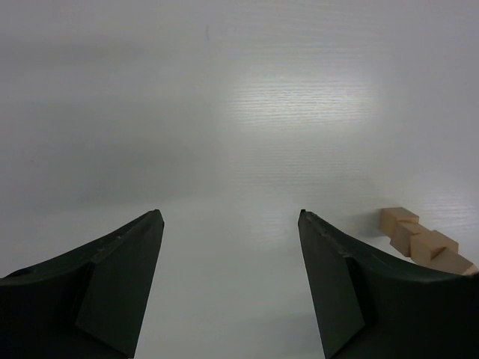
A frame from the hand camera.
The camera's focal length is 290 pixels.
To grasp the light tan wooden cube @ (406, 229), the jaws have to slide right.
The gripper's remaining advance to be level with the light tan wooden cube @ (406, 229) is 7.9 cm.
